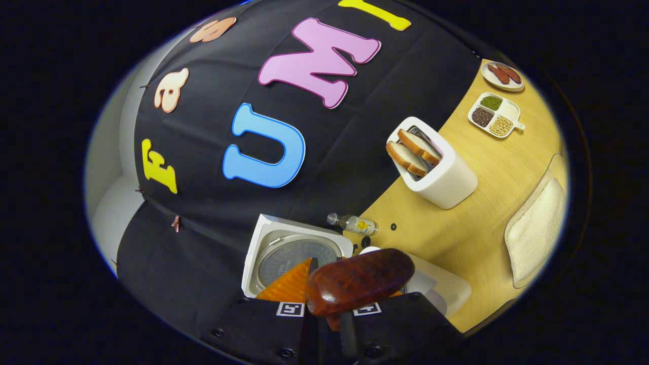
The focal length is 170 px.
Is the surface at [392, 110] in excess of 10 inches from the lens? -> yep
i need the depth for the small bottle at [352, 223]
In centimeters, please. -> 50.3 centimeters.
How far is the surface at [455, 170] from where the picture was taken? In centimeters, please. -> 21.6 centimeters, roughly.
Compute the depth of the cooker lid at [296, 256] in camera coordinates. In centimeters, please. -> 30.3 centimeters.
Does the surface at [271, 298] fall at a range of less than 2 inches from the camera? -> nope
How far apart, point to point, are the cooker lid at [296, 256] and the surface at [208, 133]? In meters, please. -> It comes to 0.551 meters.
